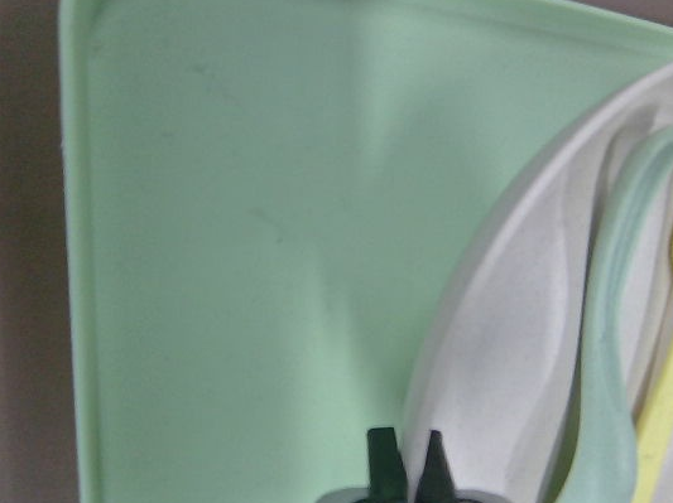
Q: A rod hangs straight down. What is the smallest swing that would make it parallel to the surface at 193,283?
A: 89°
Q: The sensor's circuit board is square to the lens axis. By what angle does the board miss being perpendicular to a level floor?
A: 62°
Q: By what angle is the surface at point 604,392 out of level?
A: 5°
